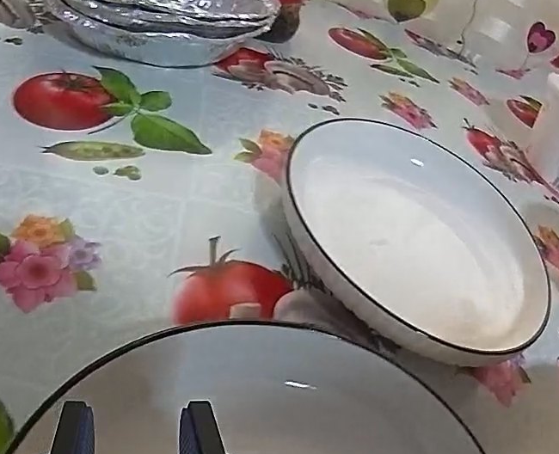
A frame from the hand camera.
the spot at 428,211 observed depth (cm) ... 34.3
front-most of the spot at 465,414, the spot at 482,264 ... spot at 465,414
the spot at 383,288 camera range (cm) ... 28.2
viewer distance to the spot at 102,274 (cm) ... 22.6
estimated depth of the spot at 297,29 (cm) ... 49.1
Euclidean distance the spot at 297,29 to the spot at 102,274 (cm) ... 35.5
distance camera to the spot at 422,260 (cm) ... 31.3
